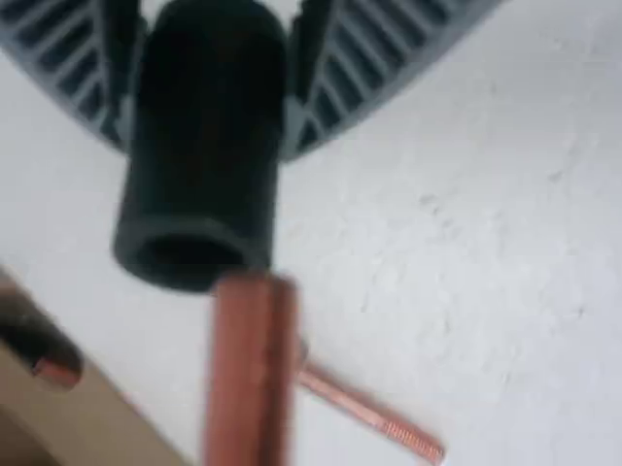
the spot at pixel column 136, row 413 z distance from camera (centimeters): 22.4
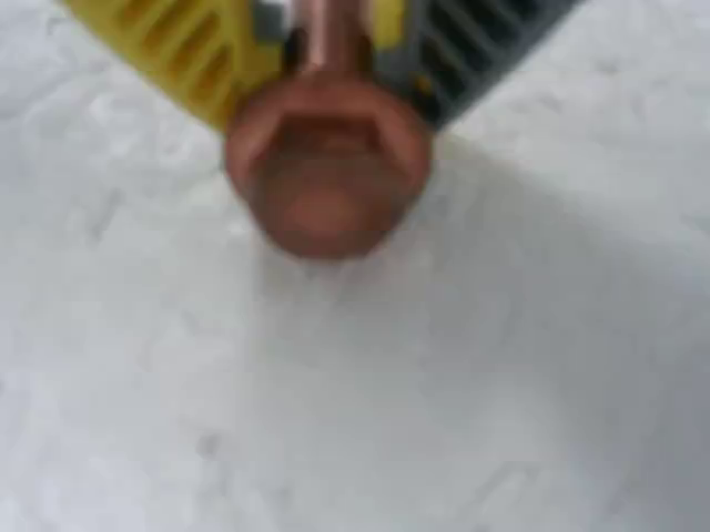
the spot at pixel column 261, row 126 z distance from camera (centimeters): 7.4
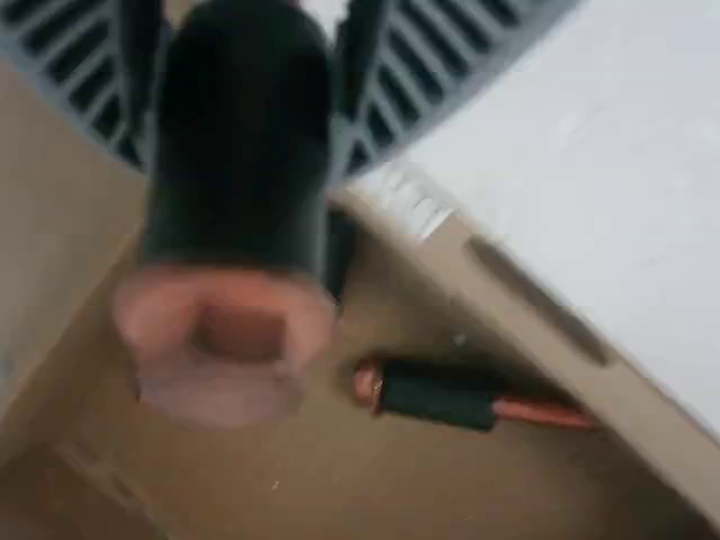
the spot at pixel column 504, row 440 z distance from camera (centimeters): 27.3
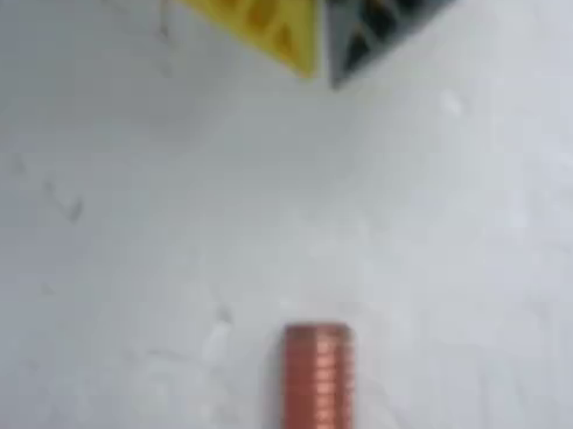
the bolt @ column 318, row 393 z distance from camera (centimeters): 14.1
